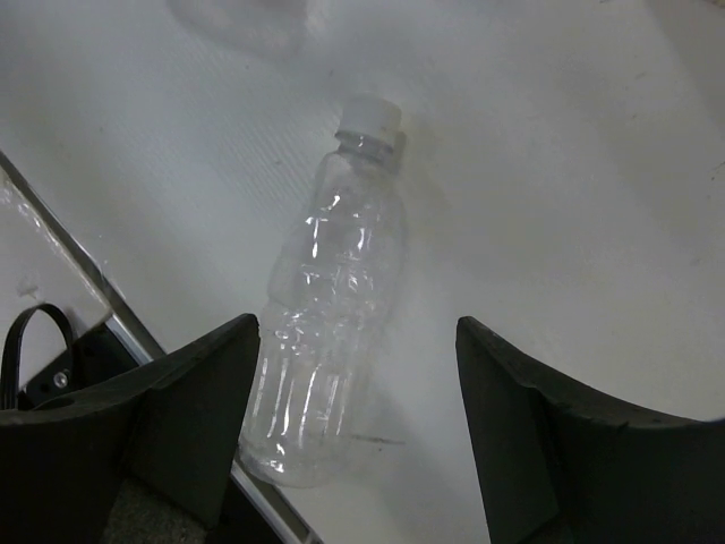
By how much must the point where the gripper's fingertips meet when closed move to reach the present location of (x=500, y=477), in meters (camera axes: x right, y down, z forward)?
(0.034, 0.028, -0.050)

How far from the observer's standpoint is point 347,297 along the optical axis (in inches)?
10.93

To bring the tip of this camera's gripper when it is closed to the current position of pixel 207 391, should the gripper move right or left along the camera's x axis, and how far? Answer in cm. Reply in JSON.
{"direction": "left", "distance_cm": 3.3}

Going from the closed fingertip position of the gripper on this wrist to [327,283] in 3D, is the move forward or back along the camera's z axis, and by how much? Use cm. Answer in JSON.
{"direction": "forward", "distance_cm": 12.8}

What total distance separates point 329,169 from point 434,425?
0.173 metres

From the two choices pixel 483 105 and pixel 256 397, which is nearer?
pixel 483 105

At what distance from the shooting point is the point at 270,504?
11.66 inches

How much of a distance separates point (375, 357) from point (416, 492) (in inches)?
3.71

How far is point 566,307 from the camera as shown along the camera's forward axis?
0.269 metres

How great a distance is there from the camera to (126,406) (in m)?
0.074

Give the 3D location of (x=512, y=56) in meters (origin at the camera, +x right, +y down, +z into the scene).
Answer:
(0.081, -0.123, 0.256)

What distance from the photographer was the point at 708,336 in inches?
10.44

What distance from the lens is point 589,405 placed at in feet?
0.246

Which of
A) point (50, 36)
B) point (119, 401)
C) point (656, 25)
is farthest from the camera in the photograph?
point (50, 36)

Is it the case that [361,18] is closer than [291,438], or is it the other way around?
[361,18]

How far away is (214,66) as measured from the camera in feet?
0.879

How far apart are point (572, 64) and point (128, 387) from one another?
273 millimetres

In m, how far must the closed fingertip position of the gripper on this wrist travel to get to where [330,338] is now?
0.136

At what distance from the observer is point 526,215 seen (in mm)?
265

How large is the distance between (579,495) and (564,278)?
0.737ft

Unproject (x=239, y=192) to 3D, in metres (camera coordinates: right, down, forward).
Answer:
(-0.082, -0.047, 0.275)

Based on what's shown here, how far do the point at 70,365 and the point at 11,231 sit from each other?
9.5 cm

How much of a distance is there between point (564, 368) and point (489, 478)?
188 mm

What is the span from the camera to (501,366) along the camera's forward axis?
0.098 meters

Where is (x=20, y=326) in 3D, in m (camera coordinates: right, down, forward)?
(-0.230, 0.038, 0.288)

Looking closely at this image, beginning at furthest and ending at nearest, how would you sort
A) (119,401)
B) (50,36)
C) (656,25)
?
(50,36)
(656,25)
(119,401)
